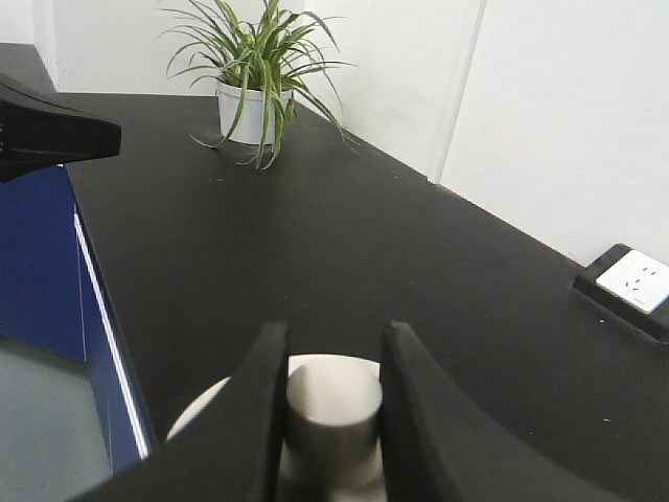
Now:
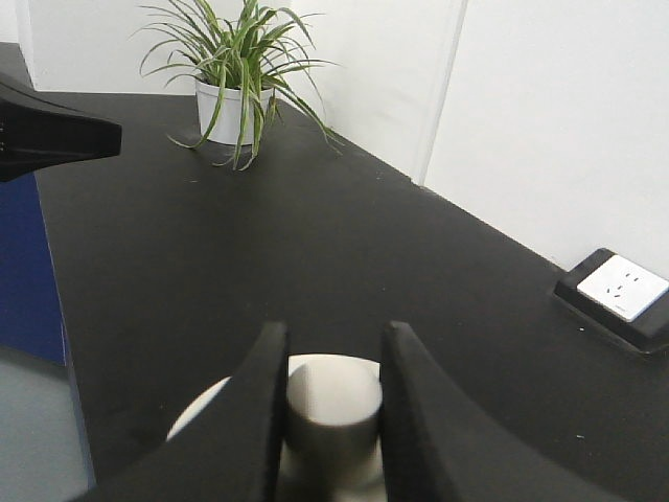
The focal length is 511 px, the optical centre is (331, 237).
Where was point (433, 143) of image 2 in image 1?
[449, 143]
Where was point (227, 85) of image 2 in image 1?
[249, 86]
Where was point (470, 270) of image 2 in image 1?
[491, 265]
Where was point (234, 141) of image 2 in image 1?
[256, 141]
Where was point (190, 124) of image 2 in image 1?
[212, 125]
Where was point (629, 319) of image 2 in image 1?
[647, 311]
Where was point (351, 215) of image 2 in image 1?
[372, 213]
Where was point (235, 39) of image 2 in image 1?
[258, 41]
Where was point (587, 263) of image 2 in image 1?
[605, 258]
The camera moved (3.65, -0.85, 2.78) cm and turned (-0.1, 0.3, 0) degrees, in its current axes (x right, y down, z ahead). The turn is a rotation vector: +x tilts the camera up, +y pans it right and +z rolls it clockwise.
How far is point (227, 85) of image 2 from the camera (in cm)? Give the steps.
Same point in image 1: (249, 86)
Lens distortion: small
Corrected for the turn = (249, 86) rotated by (0.1, -0.3, 0) degrees = (246, 85)
Disparity in x = 246 - 227 = 19 px
Pixels from centre = 246 - 331 = -85 px
Depth = (focal length * move right - pixels from centre * move ahead) / disparity = (511 * 3.65 - (-85) * 2.78) / 19 = (1865.15 - (-236.3)) / 19 = 2101.45 / 19 = 110.6 cm
